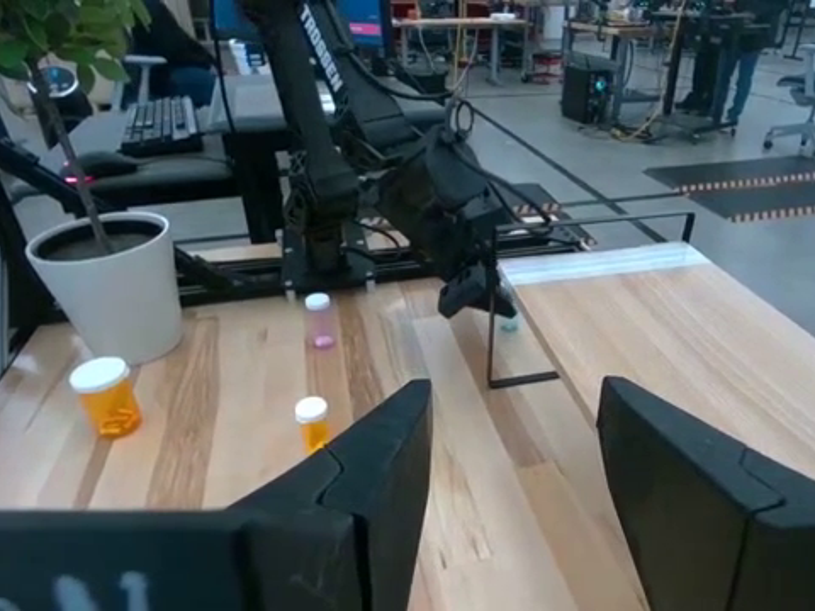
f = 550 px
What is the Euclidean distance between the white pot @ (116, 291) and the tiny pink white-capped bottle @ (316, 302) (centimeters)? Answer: 19.9 cm
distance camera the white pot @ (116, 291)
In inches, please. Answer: 21.9 in
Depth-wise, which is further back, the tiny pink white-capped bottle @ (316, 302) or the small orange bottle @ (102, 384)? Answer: The tiny pink white-capped bottle
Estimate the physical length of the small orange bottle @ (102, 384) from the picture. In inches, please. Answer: 3.0 in
